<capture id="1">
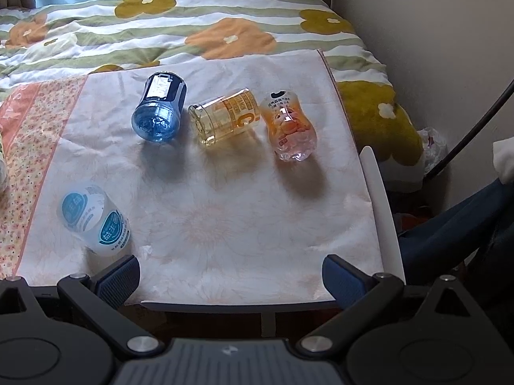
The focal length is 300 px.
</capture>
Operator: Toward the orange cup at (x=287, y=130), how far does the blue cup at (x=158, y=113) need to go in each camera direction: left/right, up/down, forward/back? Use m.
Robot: right 0.158 meters, down 0.027 meters, back 0.020 meters
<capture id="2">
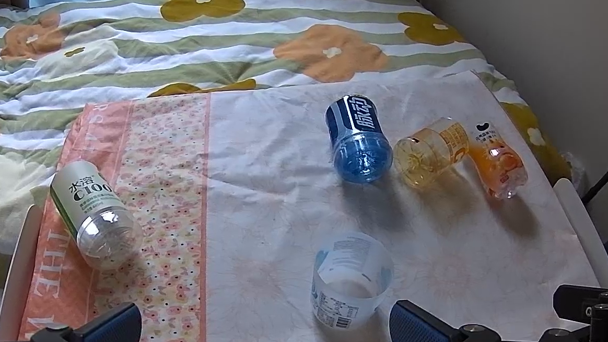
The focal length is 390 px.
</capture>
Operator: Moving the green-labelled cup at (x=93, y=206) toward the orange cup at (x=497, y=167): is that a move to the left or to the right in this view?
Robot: right
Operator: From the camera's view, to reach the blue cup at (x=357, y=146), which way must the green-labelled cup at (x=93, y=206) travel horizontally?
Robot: right
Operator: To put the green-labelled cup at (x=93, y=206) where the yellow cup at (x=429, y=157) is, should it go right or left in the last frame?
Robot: right
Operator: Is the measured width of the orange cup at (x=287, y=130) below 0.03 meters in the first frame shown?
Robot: nope
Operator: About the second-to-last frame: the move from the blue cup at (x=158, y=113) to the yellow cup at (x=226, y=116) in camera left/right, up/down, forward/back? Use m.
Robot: right 0.086 meters, down 0.007 meters, back 0.003 meters
